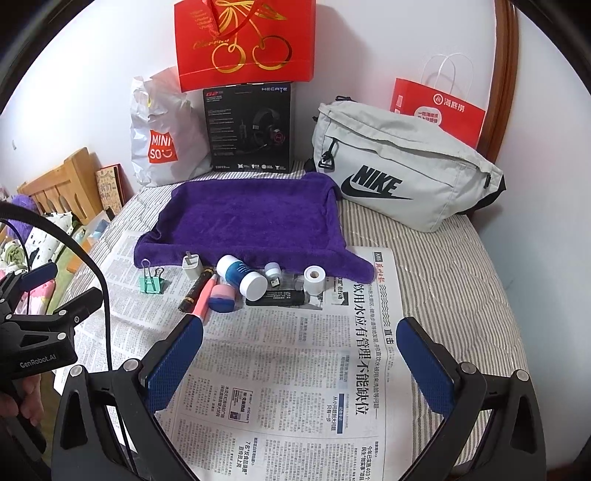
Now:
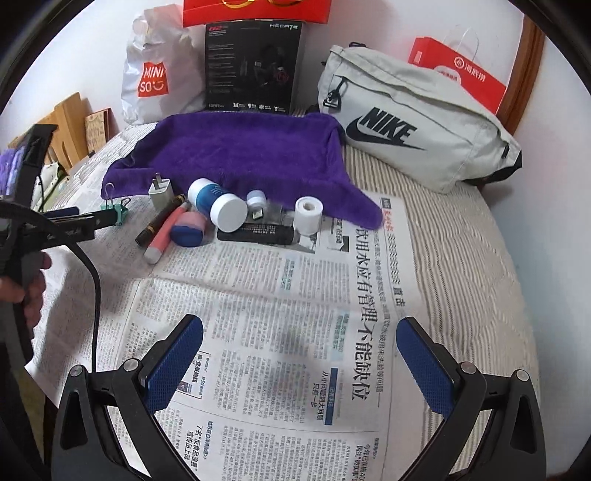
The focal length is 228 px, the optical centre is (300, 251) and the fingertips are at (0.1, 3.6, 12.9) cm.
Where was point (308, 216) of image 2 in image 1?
[315, 282]
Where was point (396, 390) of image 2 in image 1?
[389, 406]
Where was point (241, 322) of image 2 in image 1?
[272, 367]
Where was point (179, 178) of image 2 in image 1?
[205, 252]
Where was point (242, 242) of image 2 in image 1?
[266, 306]
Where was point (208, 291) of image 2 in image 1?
[246, 347]
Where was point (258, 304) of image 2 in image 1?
[283, 354]
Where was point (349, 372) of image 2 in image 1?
[352, 395]
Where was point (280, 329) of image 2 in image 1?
[301, 370]
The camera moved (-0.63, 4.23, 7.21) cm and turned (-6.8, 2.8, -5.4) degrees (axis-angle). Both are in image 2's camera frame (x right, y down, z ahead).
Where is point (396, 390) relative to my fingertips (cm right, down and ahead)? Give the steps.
Same point in image 1: (389, 406)
Lens distortion: noticeable, but triangulation still works here
With the camera's turn undone = (389, 406) rotated by (6.8, -2.8, 5.4) degrees = (358, 374)
Shift in x = 358 − 396 = -38 px
Pixels from centre = 358 − 300 = 58 px
Depth = (focal length × move right − pixels from centre × move ahead) / shift = (228 × (-0.63) − 58 × 7.21) / (-38) = (-143.64 − 418.18) / (-38) = -561.82 / (-38) = 14.8 cm
Right of the camera ≈ 7.8 cm
Down from the camera ≈ 11.2 cm
From the fingertips = (right, down, depth) − fingertips = (7.8, 11.2, 14.8) − (0.1, 3.6, 12.9) = (7.7, 7.6, 1.9) cm
Between the fingers? no
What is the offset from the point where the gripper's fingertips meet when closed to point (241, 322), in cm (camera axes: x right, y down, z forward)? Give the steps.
Same point in image 1: (272, 367)
Lens distortion: too large to triangulate
Depth by eye ≈ 17.7 cm
Right of the camera ≈ -4.9 cm
Down from the camera ≈ 5.8 cm
From the fingertips = (right, down, depth) − fingertips = (-4.9, 5.8, 17.7) − (0.1, 3.6, 12.9) = (-5.0, 2.2, 4.8) cm
Between the fingers? no
